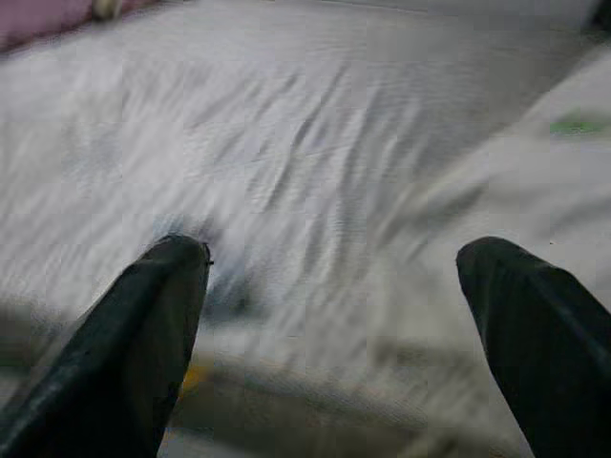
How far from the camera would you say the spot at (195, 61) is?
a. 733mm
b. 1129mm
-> a. 733mm
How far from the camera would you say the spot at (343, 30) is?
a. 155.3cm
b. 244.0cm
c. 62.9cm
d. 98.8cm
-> d. 98.8cm
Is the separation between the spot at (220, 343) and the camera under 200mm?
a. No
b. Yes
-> a. No
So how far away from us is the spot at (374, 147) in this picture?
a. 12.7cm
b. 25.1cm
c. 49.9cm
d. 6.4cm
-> c. 49.9cm
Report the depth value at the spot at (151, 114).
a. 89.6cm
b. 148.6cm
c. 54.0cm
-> c. 54.0cm
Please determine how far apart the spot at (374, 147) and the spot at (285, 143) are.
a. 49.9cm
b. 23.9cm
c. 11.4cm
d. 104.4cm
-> c. 11.4cm
